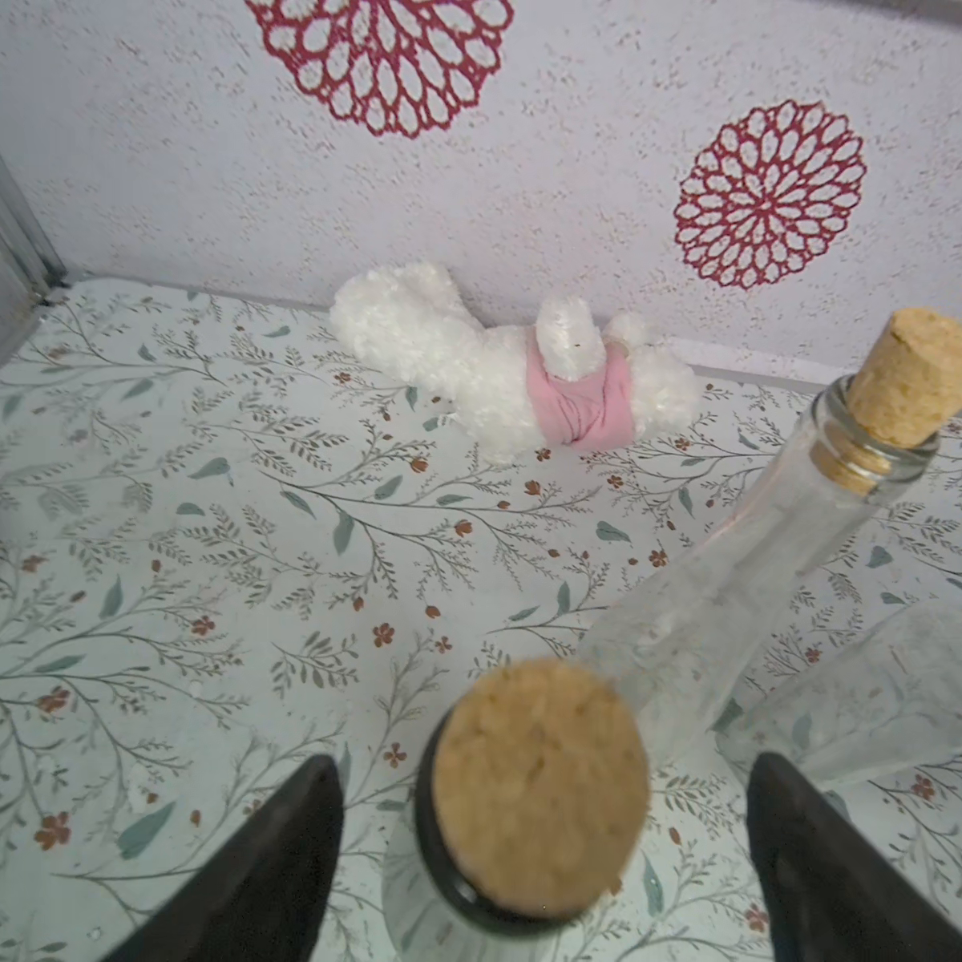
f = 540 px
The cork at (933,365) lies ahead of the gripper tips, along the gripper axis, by 42 mm.
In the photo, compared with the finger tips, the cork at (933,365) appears higher.
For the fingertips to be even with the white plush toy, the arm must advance 350 mm.
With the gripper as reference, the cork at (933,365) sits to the right.
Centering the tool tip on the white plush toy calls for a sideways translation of 7 mm to the left.
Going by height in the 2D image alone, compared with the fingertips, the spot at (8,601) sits higher.
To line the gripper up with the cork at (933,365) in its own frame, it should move 76 mm to the right and 58 mm up.
